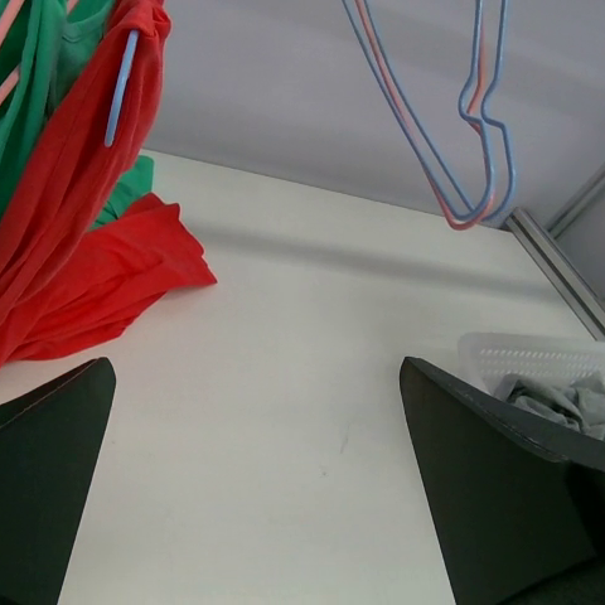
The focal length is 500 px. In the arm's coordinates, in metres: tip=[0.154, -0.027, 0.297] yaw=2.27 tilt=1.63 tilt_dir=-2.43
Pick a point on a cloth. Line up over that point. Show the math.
Cloth: pixel (72, 173)
Spot straight below the gripper: (130, 598)
Error right in the image ≈ -0.089 m
Error up in the image ≈ 0.151 m
Image right, in the arm's axes = (cos(yaw), sin(yaw)) = (cos(2.27), sin(2.27)) = (-0.644, 0.765)
Image up, in the arm's axes = (-sin(yaw), cos(yaw)) = (-0.765, -0.644)
Move = error right × image right + error up × image up = -0.089 × (-0.644, 0.765) + 0.151 × (-0.765, -0.644) = (-0.058, -0.165) m
Goal = tip + move = (0.154, -0.027) + (-0.058, -0.165) = (0.096, -0.192) m
Distance to move = √((-0.058)² + (-0.165)²) = 0.175 m
Lined up to begin with (within 0.02 m)? 0.175 ≥ 0.02, so no
